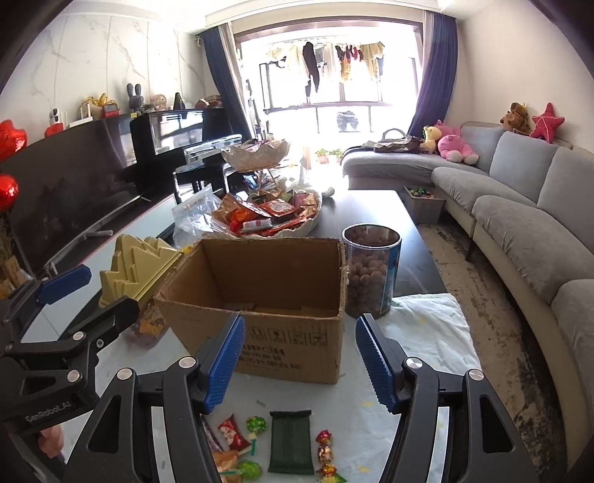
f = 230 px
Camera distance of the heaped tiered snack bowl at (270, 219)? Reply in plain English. 0.52 m from the camera.
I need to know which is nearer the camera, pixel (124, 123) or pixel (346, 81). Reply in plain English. I'd say pixel (124, 123).
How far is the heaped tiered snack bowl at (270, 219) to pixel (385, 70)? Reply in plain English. About 3.50 m.
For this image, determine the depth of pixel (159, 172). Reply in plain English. 1.44 m, roughly.
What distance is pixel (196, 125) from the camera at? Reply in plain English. That's 1.90 m.
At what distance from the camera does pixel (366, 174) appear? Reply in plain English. Close to 1.70 m.
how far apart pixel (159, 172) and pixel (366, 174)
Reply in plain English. Approximately 1.64 m.
